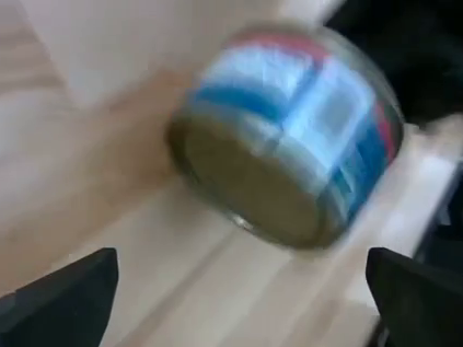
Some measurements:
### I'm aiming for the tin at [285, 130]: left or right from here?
right

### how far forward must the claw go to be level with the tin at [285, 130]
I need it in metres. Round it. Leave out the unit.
0.01

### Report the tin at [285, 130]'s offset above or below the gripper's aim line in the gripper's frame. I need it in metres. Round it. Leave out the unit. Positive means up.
0.04

